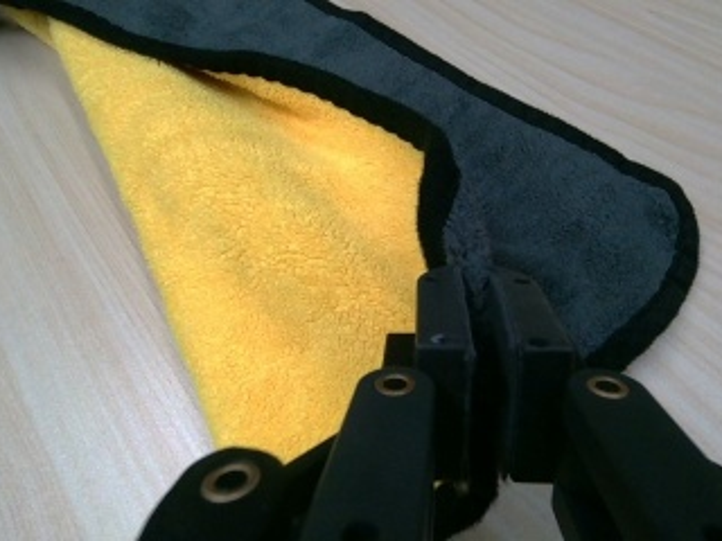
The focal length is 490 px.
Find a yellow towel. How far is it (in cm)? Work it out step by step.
Pixel: (269, 183)
Edges: (141, 241), (380, 128)
Span in pixels = √((380 − 141)² + (241 − 128)²) = 264 px
Real span ≈ 9.8 cm
Distance = focal length × real span ÷ span in pixels = 490 × 9.8 ÷ 264 = 18.2 cm
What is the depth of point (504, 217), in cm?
17.9
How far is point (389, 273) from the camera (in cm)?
16.0
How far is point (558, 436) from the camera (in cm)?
7.4
